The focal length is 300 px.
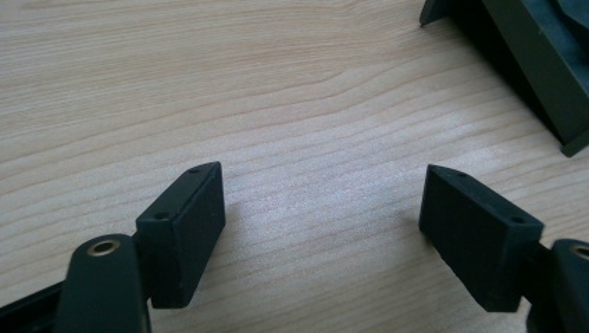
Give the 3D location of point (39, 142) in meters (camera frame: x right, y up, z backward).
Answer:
(-0.102, 0.010, -0.120)

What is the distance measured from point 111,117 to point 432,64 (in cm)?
14.9

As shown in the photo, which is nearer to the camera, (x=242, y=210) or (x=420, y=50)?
(x=242, y=210)

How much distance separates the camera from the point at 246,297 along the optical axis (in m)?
0.094

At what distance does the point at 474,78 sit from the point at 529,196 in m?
0.060

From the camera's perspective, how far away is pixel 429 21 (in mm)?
159

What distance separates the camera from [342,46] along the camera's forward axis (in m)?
0.151

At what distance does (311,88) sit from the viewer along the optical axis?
137mm

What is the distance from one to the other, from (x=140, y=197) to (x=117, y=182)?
1.2 centimetres

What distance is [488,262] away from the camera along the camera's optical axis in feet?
0.217

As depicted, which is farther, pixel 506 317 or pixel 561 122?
pixel 561 122

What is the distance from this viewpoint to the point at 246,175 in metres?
0.115

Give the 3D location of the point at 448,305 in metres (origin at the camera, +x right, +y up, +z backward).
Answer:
(0.049, -0.044, -0.094)

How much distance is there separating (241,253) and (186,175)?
0.035 m

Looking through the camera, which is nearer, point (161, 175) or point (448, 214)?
point (448, 214)

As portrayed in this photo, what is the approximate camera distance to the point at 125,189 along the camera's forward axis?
0.111m

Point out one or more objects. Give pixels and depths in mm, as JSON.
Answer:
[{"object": "basket", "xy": [534, 61], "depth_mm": 118}]

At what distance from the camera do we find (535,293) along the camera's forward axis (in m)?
0.060
